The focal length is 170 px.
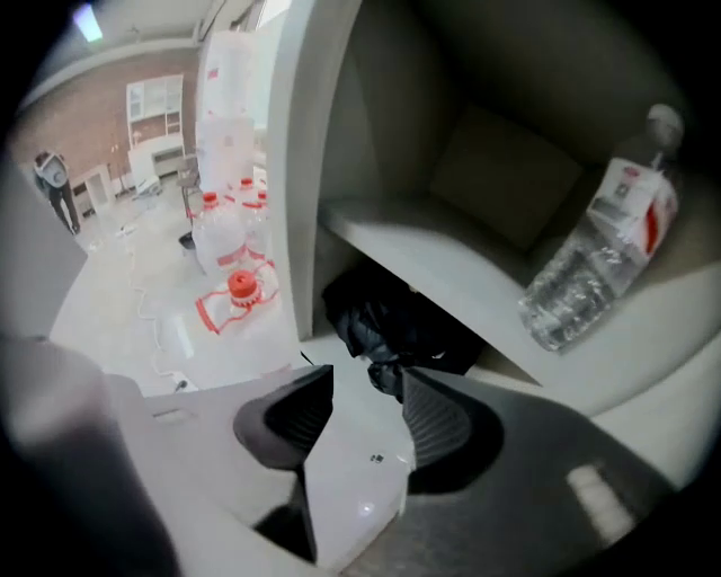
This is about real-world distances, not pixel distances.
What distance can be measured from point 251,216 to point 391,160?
0.72m

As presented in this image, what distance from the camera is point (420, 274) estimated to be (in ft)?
0.50

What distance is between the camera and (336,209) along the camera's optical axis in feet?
0.56

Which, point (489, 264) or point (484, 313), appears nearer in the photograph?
point (484, 313)

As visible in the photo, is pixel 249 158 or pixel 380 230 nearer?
pixel 380 230

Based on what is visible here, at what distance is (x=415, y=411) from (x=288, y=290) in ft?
0.55

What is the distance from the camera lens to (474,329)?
0.453 ft

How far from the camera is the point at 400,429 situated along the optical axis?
22.4 centimetres

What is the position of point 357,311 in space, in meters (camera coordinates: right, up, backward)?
(-0.008, -0.042, -0.262)

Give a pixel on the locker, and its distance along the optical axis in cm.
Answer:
(301, 168), 9.8 cm

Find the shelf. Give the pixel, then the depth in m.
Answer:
(394, 241), 0.164 m

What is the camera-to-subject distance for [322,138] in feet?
0.29

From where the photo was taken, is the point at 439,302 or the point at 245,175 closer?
the point at 439,302

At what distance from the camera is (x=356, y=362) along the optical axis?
292 mm

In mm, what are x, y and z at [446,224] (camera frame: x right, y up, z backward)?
(122, 86, -225)

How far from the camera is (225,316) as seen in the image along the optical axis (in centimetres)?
32.2

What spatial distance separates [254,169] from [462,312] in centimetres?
127.1

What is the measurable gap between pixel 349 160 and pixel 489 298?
8.12 inches

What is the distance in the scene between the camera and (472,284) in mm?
158
